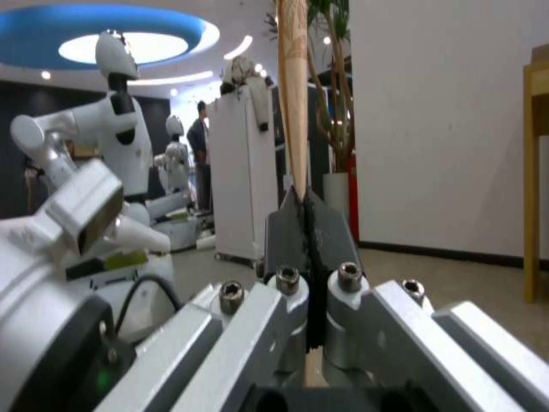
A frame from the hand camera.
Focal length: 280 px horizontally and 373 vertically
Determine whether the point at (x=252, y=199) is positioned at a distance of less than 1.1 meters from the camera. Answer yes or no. no
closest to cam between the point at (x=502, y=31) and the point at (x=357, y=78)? point at (x=502, y=31)
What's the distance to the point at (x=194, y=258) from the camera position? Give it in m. 2.38
